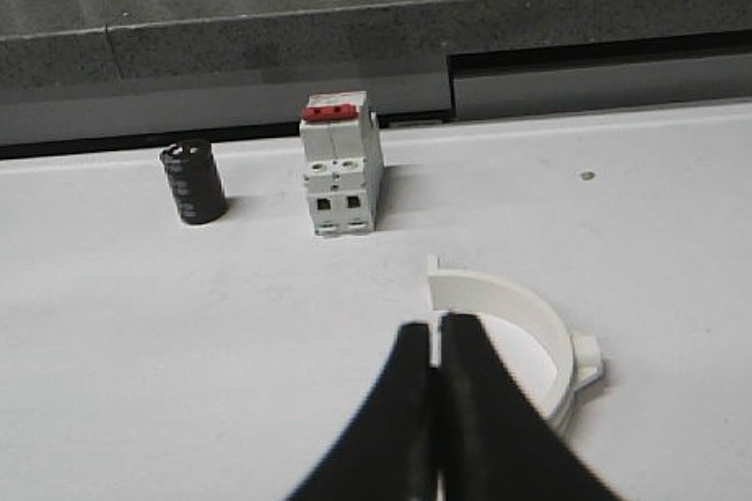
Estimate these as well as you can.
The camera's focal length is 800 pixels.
The estimated width of the black cylinder is 28 millimetres.
The estimate for the length of the black cylinder is 51 millimetres.
From the look of it, the black cylinder is 484 millimetres from the camera.
